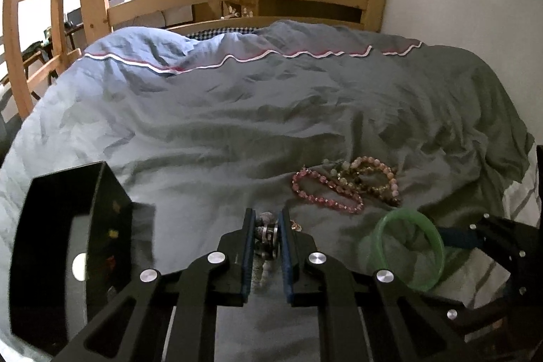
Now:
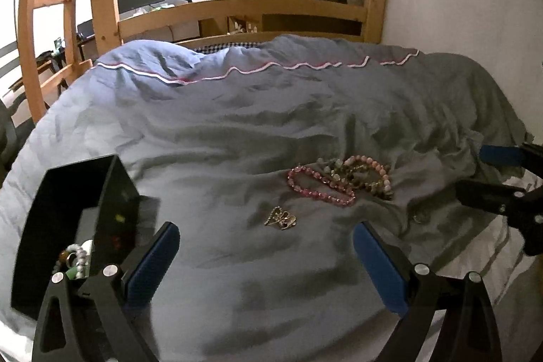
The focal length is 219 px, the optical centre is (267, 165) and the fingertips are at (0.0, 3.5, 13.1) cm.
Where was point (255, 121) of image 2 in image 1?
[255, 117]
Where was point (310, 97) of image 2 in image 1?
[313, 91]
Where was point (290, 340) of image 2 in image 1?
[303, 357]
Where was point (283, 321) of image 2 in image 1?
[296, 340]
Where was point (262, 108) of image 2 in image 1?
[262, 102]
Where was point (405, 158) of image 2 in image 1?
[412, 159]
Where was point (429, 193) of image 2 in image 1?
[436, 199]
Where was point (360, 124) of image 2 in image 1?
[368, 121]
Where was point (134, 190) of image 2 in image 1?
[126, 197]
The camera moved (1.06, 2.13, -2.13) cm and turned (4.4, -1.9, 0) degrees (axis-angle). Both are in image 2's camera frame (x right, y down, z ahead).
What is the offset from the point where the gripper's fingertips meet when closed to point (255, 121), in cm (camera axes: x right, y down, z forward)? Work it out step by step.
Same point in image 1: (255, 117)
Lens distortion: small
Without the rotation = (255, 117) rotated by (-4.4, 1.9, 0) degrees = (262, 134)
Shift in y = 134 - 121 = 13 px
Pixels from centre = 134 - 165 = -31 px
Depth = (focal length · move down - pixels from centre · move ahead) / shift = (219 · 2.13 - (-31) · (-2.13)) / 13 = (466.47 - 66.03) / 13 = 400.44 / 13 = 30.8 cm
Right of the camera = (x - centre x) · depth / focal length = (255 - 267) · 30.8 / 219 = -1.7 cm
Down from the camera = (y - centre y) · depth / focal length = (121 - 165) · 30.8 / 219 = -6.2 cm
Offset = (right, down, depth) - fingertips = (-1.7, -6.2, 30.8) - (0.0, 3.5, 13.1) = (-1.7, -9.7, 17.7) cm
Between the fingers? no
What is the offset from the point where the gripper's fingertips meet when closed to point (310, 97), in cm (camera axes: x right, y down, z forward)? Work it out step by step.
Same point in image 1: (313, 91)
Lens distortion: too large to triangulate
Depth by eye ≈ 32.5 cm
Right of the camera ≈ 6.6 cm
Down from the camera ≈ -10.5 cm
Offset = (right, down, depth) - fingertips = (6.6, -10.5, 32.5) - (0.0, 3.5, 13.1) = (6.6, -14.0, 19.4) cm
Between the fingers? no
